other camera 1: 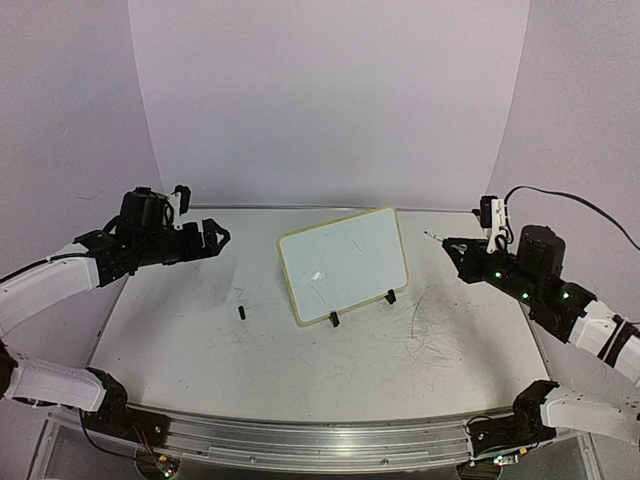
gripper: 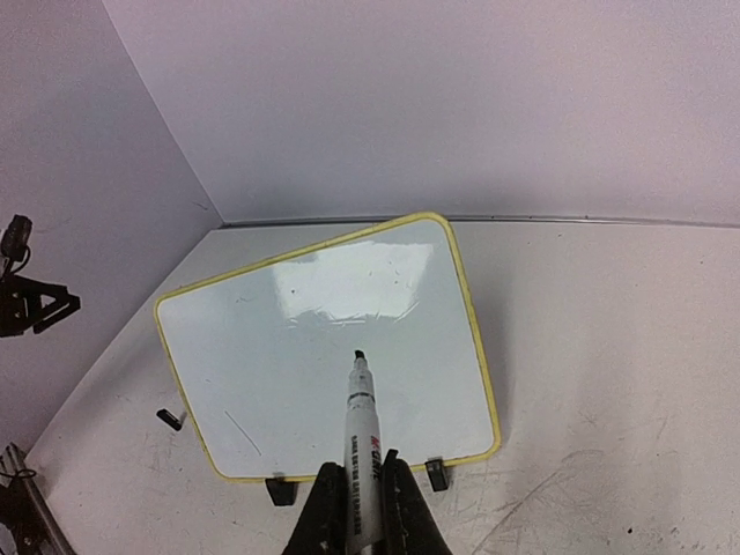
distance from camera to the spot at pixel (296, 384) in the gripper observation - 333 millimetres.
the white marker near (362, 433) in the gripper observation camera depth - 100 millimetres.
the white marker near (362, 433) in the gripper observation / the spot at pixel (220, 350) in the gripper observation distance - 279 millimetres.
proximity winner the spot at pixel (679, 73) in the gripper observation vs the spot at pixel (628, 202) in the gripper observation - The spot at pixel (679, 73) in the gripper observation.
